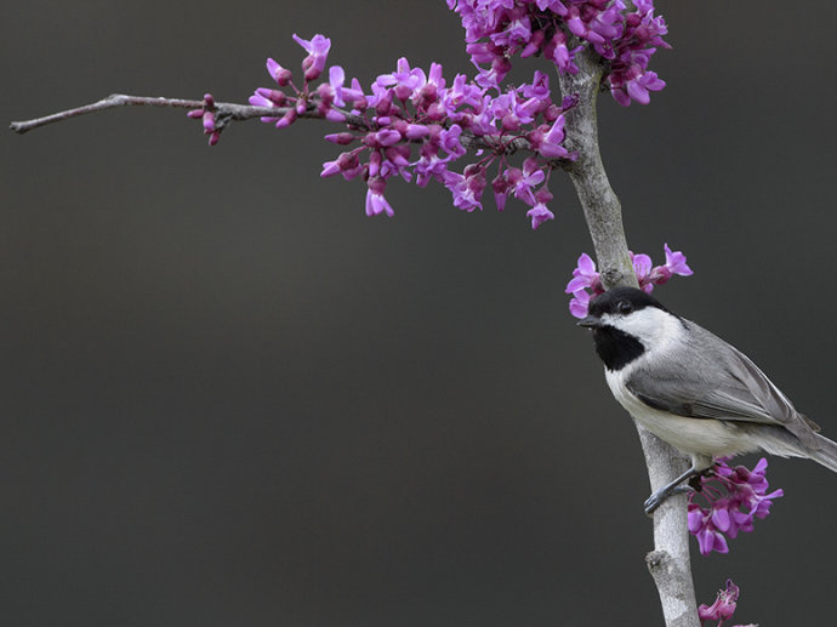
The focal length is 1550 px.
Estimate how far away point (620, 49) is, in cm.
48.4
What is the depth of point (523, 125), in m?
0.460
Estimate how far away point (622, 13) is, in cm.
47.9
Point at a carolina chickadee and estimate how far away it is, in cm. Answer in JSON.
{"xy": [712, 397], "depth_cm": 54.7}
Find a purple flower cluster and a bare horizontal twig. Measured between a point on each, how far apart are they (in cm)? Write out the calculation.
Purple flower cluster: at (427, 129), depth ≈ 43.5 cm
Bare horizontal twig: at (239, 115), depth ≈ 41.7 cm
Difference in the image plane ≈ 5.0 cm
Depth difference = 43.5 - 41.7 = 1.8 cm
Distance = √(difference in the image plane² + depth difference²) = √(5.0² + 1.8²) = 5.3 cm
